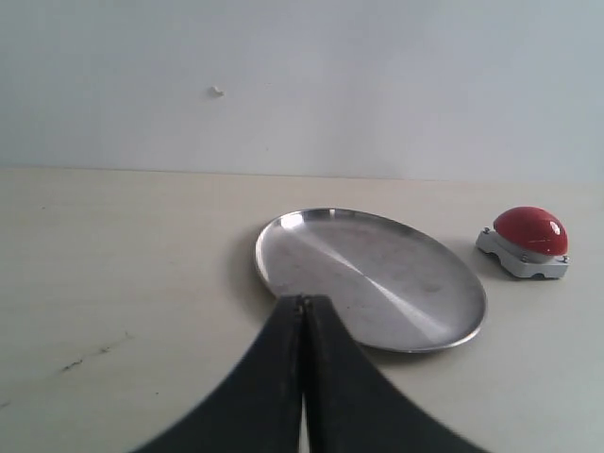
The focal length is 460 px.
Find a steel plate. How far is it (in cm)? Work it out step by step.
Location: (406, 296)
Edges: (267, 225), (477, 331)
Span in pixels = √((477 - 267)² + (331 - 225)²) = 235 px
Physical span ≈ 26.0 cm
Depth = focal length · physical span / span in pixels = 460 · 26.0 / 235 = 50.9 cm
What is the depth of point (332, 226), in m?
0.618
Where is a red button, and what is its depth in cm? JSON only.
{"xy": [531, 228], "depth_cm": 59.2}
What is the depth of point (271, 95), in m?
0.671
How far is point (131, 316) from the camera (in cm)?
40.7
